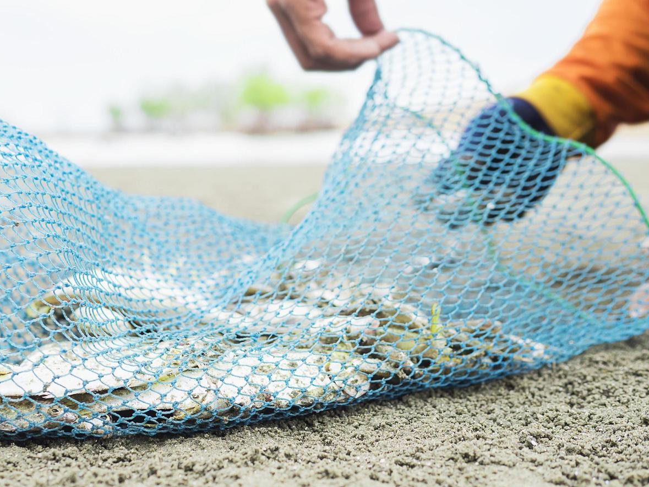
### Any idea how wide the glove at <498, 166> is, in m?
0.098

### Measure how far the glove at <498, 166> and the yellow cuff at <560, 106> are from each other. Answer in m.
0.112

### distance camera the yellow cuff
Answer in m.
0.876

